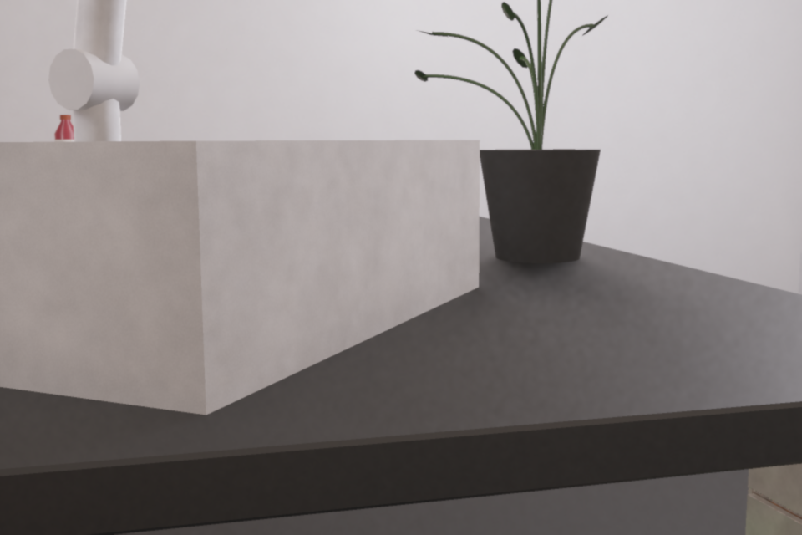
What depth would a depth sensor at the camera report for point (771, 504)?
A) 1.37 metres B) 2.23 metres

A) 1.37 metres

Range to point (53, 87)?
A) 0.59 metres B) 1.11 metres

B) 1.11 metres

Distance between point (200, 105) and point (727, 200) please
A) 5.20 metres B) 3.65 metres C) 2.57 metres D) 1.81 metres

C) 2.57 metres

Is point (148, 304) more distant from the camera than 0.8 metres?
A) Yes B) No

B) No

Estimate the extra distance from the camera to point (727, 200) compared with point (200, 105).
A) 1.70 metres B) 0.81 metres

B) 0.81 metres

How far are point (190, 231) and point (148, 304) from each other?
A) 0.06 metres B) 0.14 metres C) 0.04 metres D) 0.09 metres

C) 0.04 metres

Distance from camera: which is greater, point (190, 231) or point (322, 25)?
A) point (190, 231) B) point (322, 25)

B) point (322, 25)

